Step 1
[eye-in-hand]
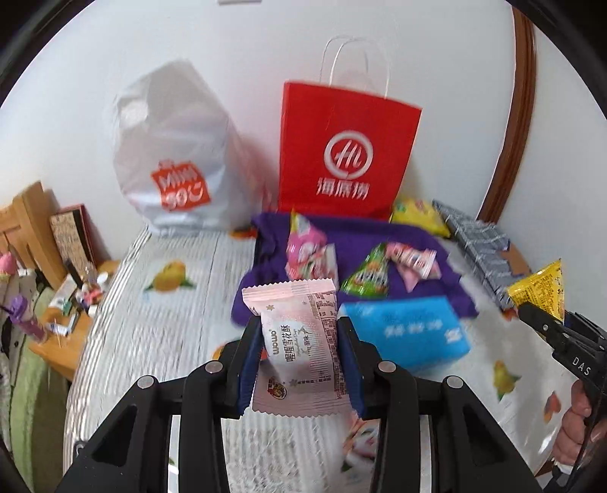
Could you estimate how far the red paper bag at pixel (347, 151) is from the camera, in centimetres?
35.3 cm
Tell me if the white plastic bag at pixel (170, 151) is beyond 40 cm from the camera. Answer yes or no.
no
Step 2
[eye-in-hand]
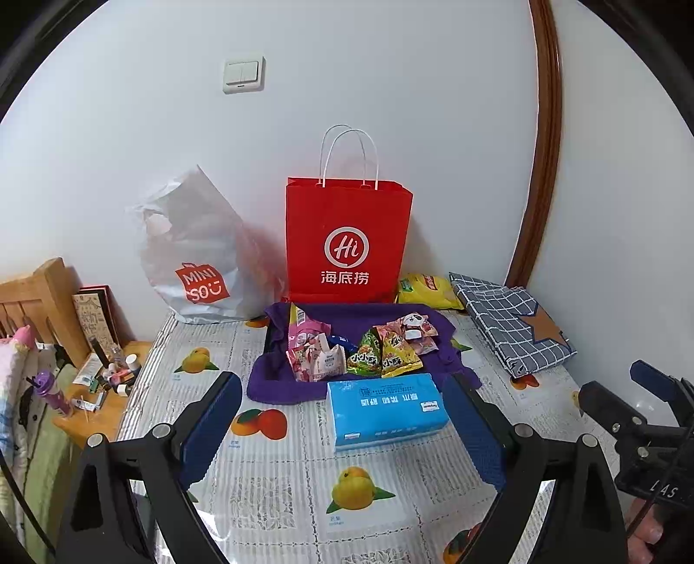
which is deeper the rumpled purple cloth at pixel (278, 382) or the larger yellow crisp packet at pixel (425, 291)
the larger yellow crisp packet
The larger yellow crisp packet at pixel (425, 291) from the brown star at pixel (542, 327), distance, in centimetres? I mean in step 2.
33.4 cm
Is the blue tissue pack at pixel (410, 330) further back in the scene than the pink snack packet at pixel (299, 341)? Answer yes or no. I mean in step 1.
yes
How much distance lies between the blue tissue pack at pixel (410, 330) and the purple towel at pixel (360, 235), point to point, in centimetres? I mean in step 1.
24.8 cm
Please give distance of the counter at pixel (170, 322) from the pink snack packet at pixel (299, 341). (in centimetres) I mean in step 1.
23.2 cm
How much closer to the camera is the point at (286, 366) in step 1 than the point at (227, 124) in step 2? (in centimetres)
33.2 cm
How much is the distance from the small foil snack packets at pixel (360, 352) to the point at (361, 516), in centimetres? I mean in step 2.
25.7 cm
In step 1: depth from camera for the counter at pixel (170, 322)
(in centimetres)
26.3 cm
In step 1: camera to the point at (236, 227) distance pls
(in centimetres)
41.2 cm
